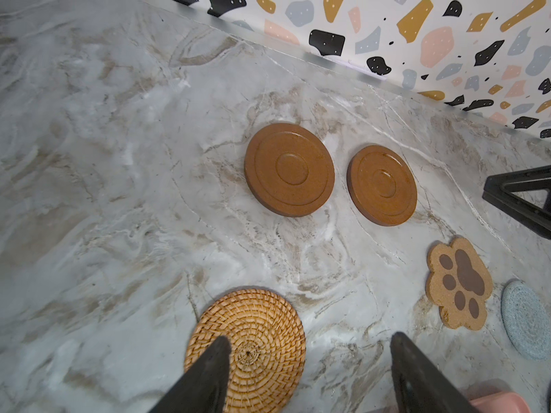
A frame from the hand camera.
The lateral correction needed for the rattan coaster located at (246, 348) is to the left.
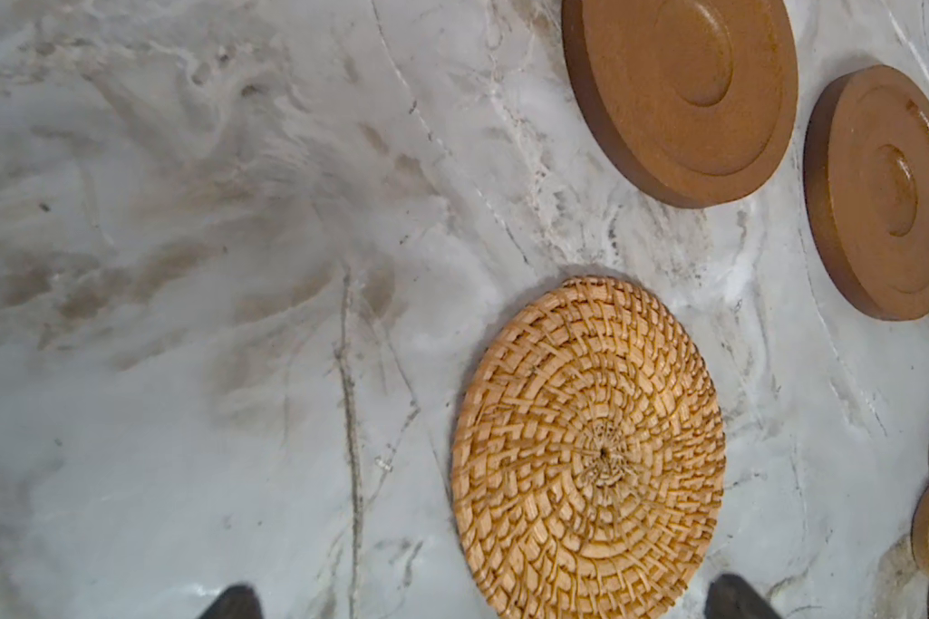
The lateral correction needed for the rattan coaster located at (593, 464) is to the right.
